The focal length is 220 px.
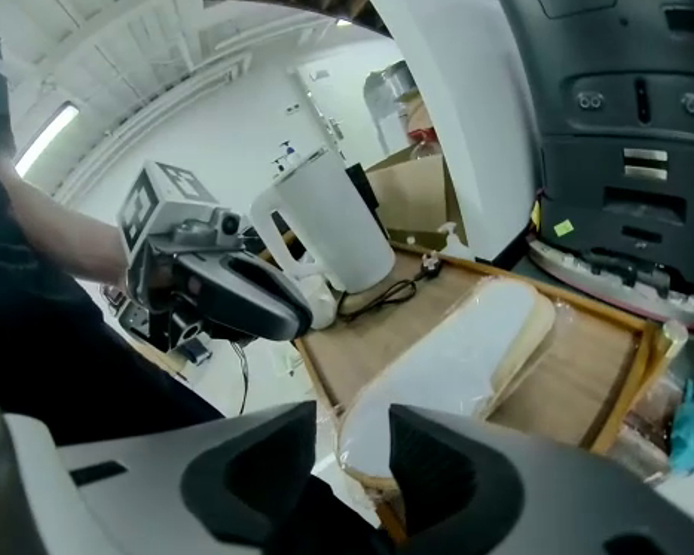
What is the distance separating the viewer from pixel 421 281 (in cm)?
36.5

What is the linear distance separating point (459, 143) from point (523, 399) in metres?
0.623

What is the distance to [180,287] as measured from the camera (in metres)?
0.150

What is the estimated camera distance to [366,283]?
0.439 meters

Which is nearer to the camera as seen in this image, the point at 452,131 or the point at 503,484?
the point at 503,484

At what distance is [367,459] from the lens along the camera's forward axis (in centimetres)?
15.1

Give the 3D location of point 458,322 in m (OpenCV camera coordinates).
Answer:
(0.125, 0.049, 0.232)

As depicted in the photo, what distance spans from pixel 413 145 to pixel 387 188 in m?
0.467

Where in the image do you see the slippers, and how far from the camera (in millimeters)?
(461, 351), 196 millimeters

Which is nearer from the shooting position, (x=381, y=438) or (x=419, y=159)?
(x=381, y=438)

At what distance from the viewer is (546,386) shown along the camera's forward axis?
146 millimetres

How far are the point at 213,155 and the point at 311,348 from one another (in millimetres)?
3160

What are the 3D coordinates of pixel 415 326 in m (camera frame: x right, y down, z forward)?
(0.095, 0.067, 0.298)

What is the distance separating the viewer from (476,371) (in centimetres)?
17.0

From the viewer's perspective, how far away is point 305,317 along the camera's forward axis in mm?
167

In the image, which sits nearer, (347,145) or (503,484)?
(503,484)

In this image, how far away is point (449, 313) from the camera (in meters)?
0.277
